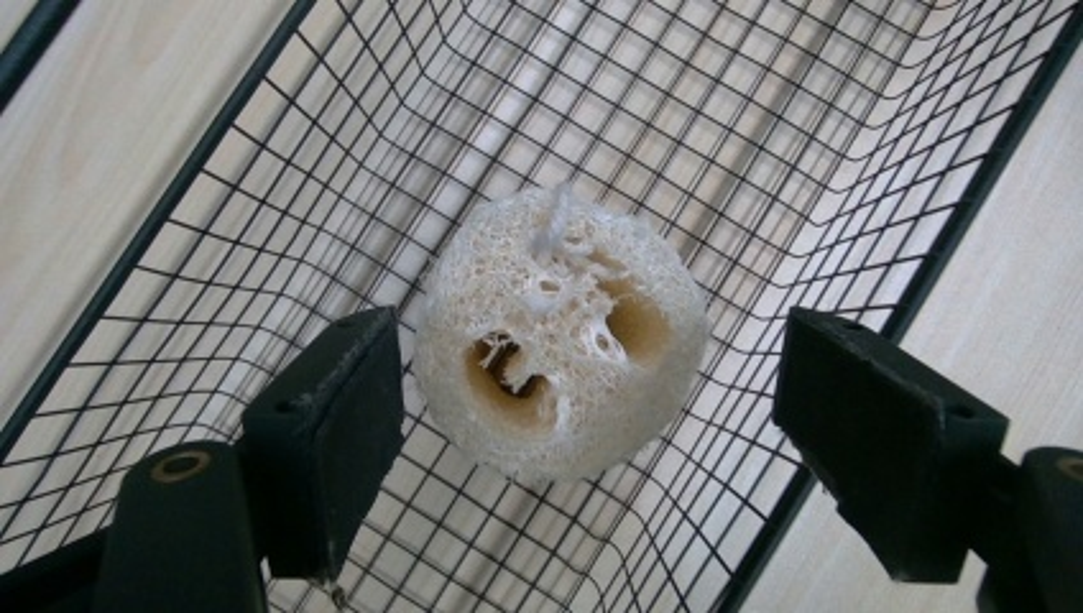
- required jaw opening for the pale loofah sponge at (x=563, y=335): 60 mm
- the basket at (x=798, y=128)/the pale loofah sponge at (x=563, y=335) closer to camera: the pale loofah sponge
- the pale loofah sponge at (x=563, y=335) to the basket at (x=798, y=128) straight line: 137 mm
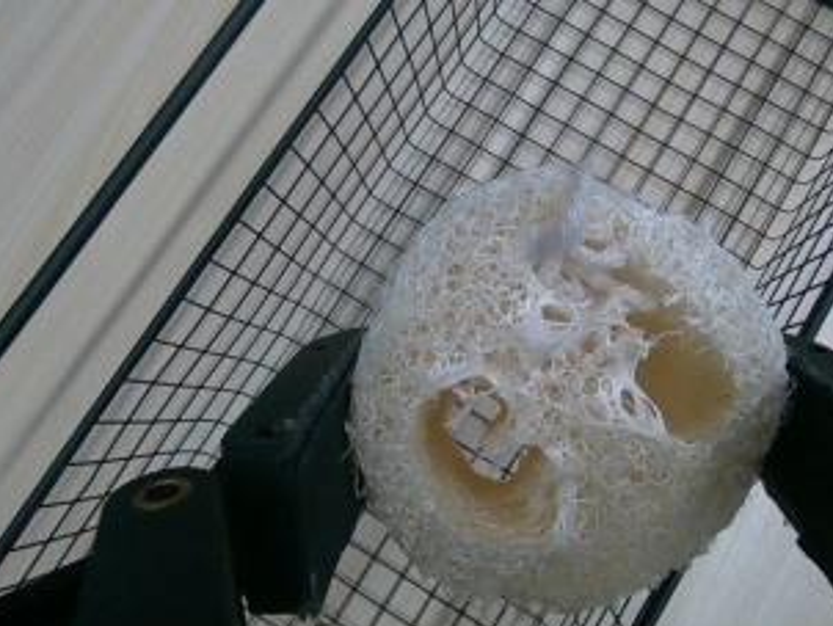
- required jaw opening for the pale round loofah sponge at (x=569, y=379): 53 mm
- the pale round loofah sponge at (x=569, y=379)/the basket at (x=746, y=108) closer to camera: the pale round loofah sponge
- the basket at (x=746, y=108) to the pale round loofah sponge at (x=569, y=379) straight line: 221 mm
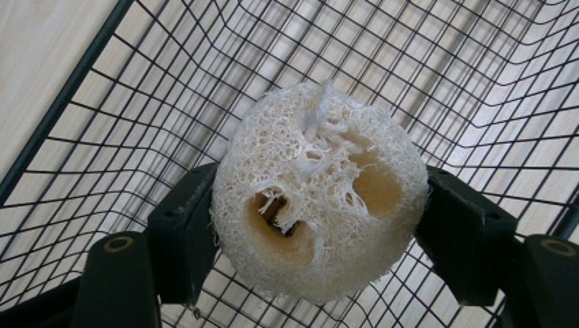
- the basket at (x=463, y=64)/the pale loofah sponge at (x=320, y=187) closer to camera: the pale loofah sponge
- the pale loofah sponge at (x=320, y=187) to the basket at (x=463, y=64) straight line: 144 mm
